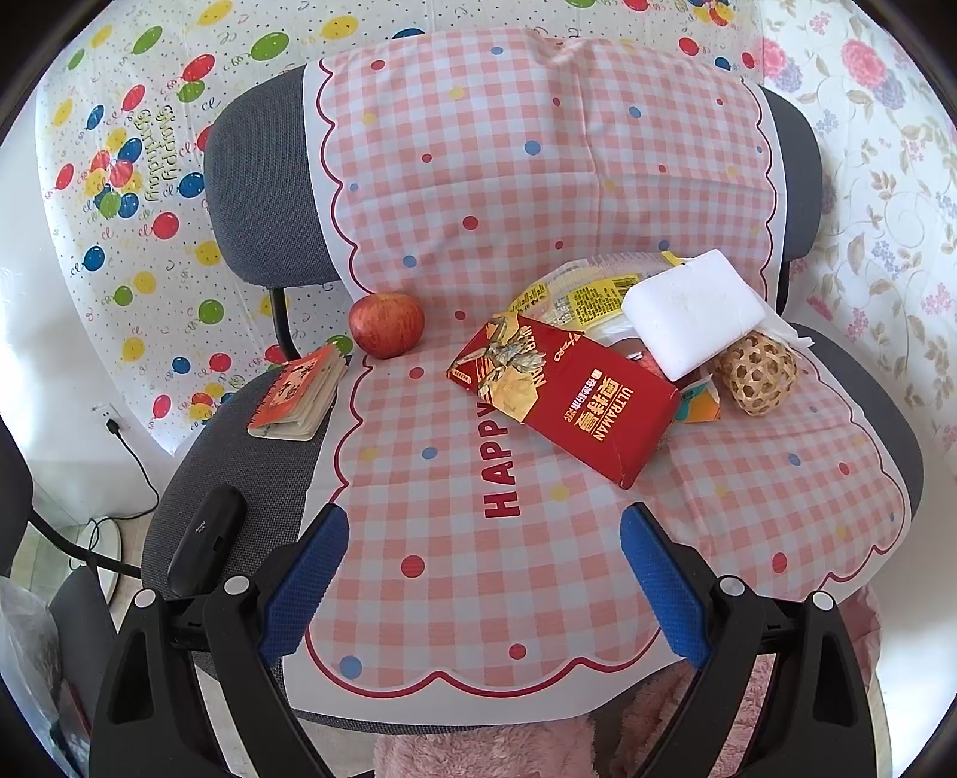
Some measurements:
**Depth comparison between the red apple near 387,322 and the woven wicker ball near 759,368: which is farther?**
The farther one is the red apple.

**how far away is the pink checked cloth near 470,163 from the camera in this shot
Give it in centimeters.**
It's roughly 29.4 cm from the lens.

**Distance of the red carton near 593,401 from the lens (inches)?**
9.7 in or so.

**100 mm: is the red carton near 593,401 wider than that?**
No.

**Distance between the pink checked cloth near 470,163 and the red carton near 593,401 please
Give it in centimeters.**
24.8 cm or so.

